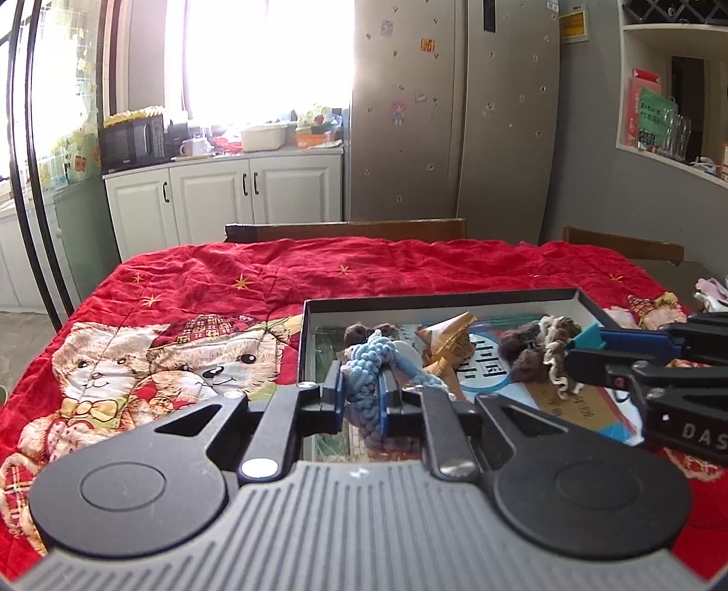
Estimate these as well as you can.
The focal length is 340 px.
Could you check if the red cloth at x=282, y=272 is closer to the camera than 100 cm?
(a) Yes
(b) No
(a) Yes
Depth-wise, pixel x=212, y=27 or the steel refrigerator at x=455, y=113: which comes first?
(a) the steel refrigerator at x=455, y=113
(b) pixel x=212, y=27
(a) the steel refrigerator at x=455, y=113
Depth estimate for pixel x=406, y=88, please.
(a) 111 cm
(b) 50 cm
(a) 111 cm
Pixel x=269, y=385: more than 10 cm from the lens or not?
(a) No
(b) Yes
(b) Yes
